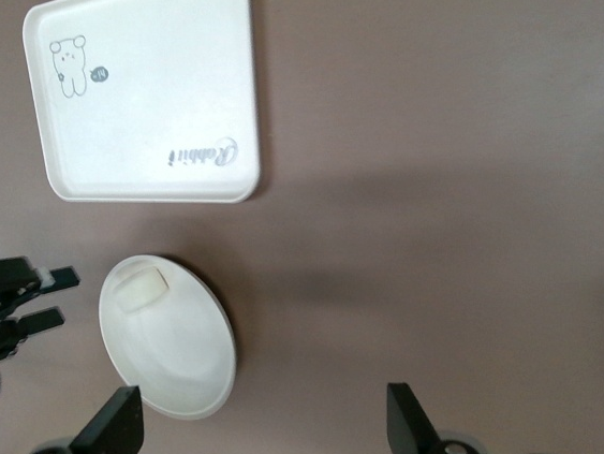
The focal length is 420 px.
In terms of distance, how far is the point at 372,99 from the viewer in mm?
344

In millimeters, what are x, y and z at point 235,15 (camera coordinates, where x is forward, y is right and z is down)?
(373, -60, -189)

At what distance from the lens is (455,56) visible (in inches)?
12.34

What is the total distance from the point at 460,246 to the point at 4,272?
1.441ft

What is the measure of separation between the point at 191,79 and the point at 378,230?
23.2cm

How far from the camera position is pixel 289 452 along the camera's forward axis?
1.486 feet

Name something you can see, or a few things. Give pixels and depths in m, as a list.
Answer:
- plate [177,351]: 0.490 m
- tray [146,88]: 0.431 m
- bun [138,289]: 0.475 m

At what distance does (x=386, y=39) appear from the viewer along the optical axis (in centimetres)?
33.0

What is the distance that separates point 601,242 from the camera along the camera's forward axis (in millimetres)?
298

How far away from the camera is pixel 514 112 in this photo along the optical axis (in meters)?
0.305

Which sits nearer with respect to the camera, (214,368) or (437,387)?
(437,387)

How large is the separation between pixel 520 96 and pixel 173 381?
46.5 centimetres

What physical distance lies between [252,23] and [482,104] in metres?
0.208

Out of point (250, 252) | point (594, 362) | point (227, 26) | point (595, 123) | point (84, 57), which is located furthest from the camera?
point (84, 57)

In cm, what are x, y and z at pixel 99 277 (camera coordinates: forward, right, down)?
(52.5, -26.1, 6.5)

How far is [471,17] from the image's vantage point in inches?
11.98

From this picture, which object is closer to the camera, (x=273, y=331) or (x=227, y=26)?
(x=227, y=26)

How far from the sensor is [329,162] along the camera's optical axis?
36.9 cm
